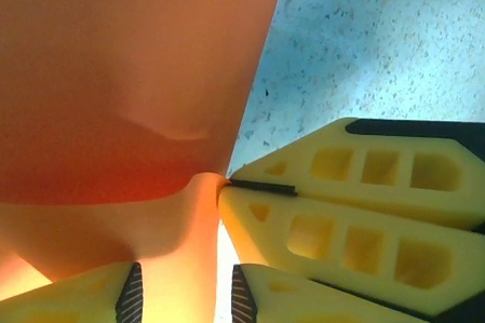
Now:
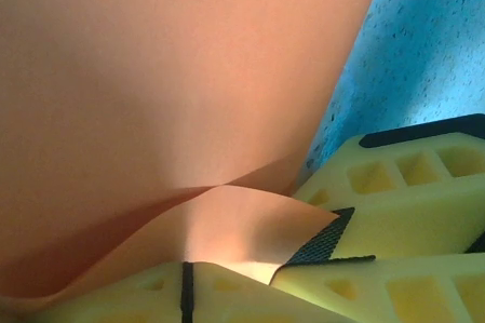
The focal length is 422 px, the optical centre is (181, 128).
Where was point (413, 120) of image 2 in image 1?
[378, 96]
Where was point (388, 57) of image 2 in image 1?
[326, 36]
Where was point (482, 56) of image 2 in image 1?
[462, 33]
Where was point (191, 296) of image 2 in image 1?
on the gripper
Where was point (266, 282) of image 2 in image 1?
[213, 240]
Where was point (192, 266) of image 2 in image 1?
on the gripper
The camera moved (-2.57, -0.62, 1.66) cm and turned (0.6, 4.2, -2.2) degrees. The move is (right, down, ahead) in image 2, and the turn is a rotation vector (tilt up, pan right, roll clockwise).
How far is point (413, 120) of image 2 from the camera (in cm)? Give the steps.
In image 1: (378, 96)
Lens distortion: small
Corrected for the turn = (378, 96) rotated by (-0.6, -4.2, 2.2) degrees = (342, 108)
Parallax in x = 342 − 413 = -71 px
Pixels from centre = 342 − 181 = 161 px
Depth = (focal length × move right − pixels from centre × move ahead) / parallax = (422 × (-2.57) − 161 × 1.66) / (-71) = (-1084.54 − 267.26) / (-71) = -1351.8 / (-71) = 19.0 cm
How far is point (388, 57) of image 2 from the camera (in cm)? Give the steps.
In image 1: (326, 36)
Lens distortion: small
Corrected for the turn = (326, 36) rotated by (-0.6, -4.2, 2.2) degrees = (295, 48)
Parallax in x = 295 − 388 = -93 px
Pixels from centre = 295 − 181 = 114 px
Depth = (focal length × move right − pixels from centre × move ahead) / parallax = (422 × (-2.57) − 114 × 1.66) / (-93) = (-1084.54 − 189.24) / (-93) = -1273.78 / (-93) = 13.7 cm
